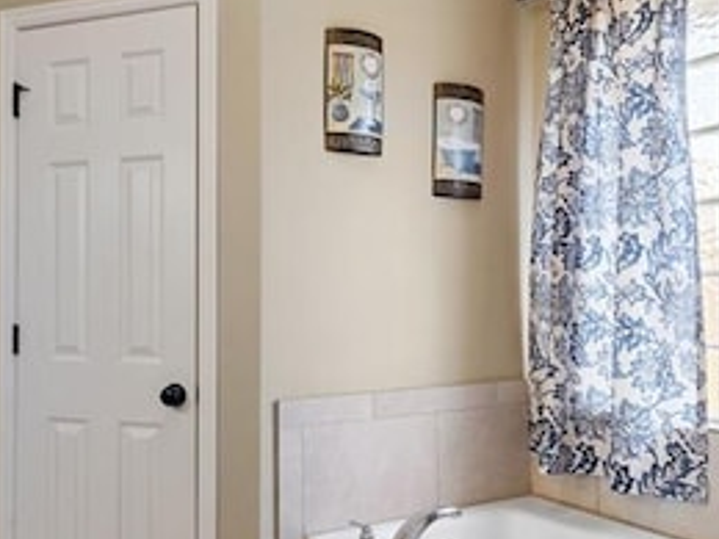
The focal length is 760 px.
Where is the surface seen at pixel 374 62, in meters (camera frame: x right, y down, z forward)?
(0.02, -0.61, 2.34)

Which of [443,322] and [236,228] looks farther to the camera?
[443,322]

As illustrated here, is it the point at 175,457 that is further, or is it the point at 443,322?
the point at 443,322

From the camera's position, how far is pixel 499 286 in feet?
8.94

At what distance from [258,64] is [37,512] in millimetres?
1507

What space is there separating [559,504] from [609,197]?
1011 millimetres

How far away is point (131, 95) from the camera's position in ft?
7.23

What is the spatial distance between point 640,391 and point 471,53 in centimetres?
120

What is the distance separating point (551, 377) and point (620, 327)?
30 cm

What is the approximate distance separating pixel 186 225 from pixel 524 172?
4.12ft

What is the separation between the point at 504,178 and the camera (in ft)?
9.03

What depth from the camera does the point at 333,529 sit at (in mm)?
2205

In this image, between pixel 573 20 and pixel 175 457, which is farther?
pixel 573 20

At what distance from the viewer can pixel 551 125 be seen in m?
2.57

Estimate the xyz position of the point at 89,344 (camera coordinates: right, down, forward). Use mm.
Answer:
(-824, 227, 2198)

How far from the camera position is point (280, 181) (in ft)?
7.06

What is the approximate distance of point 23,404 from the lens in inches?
87.5

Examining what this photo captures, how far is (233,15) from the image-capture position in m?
2.15

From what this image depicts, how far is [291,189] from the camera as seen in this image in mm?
2180

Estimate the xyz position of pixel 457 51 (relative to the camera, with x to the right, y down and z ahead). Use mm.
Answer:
(295, -709, 2637)

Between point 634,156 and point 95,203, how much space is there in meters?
1.56
